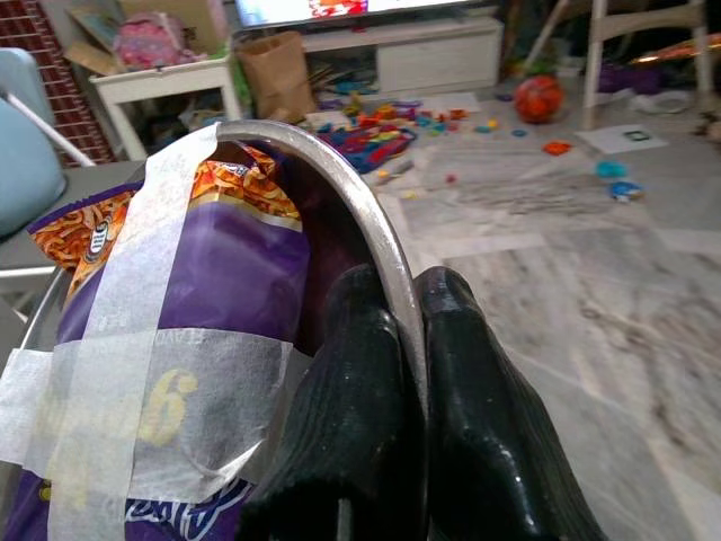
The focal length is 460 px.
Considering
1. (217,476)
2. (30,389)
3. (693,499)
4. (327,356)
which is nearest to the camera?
(327,356)

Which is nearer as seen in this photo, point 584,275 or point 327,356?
point 327,356

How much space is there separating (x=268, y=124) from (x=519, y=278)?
3.622ft

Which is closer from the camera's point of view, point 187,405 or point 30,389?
point 187,405

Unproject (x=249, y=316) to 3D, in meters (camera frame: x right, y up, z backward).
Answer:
(-0.025, -0.011, -0.106)

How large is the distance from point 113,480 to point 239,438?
26mm

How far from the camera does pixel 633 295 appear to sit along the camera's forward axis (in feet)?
3.480

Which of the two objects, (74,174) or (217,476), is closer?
(217,476)

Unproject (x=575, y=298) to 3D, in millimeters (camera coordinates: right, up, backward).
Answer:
(505, -70, -1074)

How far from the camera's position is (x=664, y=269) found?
43.87 inches

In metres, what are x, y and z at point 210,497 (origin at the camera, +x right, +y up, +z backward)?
(-0.030, -0.046, -0.091)

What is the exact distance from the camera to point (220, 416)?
0.097m

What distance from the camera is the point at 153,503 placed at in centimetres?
9.0

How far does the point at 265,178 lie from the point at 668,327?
1.118m

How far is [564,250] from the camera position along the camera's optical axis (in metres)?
1.201

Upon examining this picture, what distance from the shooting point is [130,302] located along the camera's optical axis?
0.110m

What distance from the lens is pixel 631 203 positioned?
1.330 metres

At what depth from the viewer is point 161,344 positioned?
10.1 centimetres

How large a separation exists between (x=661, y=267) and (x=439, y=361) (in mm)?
1286

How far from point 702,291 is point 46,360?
4.174 ft

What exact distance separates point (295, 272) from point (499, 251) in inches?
46.14

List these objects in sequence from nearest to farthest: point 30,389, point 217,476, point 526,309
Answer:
point 217,476 → point 30,389 → point 526,309

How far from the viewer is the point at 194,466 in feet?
0.302
